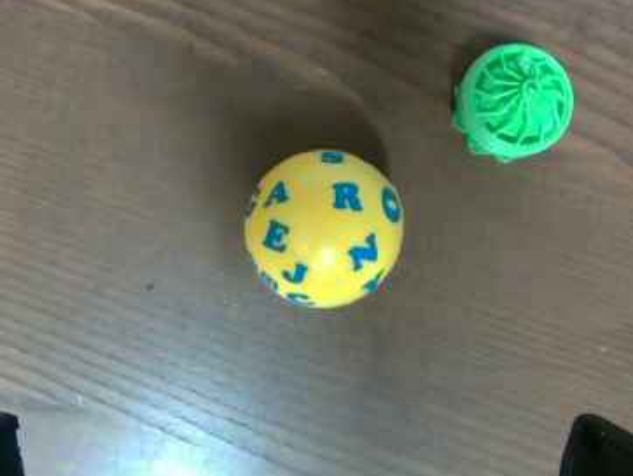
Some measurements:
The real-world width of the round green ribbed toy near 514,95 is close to 5 cm.
